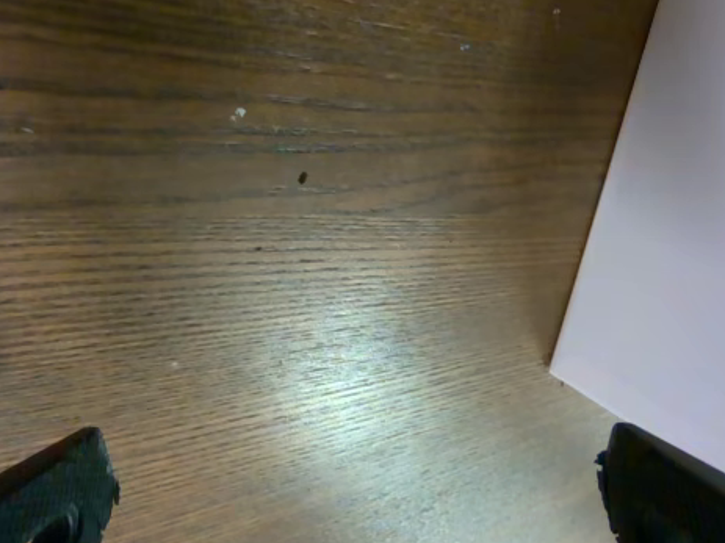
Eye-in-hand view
Q: the spot at (x=689, y=318) vs the spot at (x=97, y=291), which is further away
A: the spot at (x=689, y=318)
Q: Looking at this photo, what's the depth of the spot at (x=710, y=17)? Round it.
A: 15 cm
Q: How much more distant from the viewpoint is the spot at (x=367, y=324) than the spot at (x=158, y=290)? Round it.
A: 4 cm
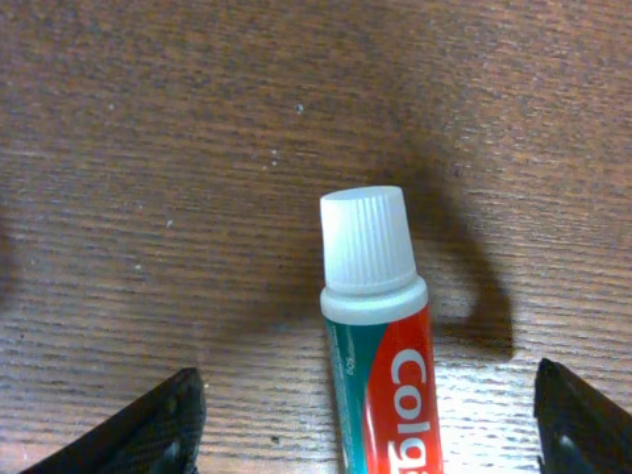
Q: Looking at this photo, what's the depth of the spot at (x=140, y=194)? Round it.
A: 9 cm
